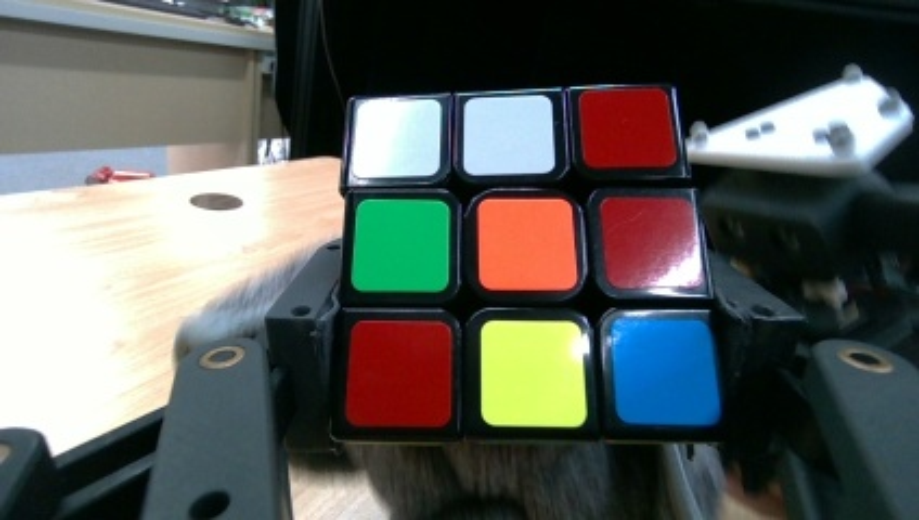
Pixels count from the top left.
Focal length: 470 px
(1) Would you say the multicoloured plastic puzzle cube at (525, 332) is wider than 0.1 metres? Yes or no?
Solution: no
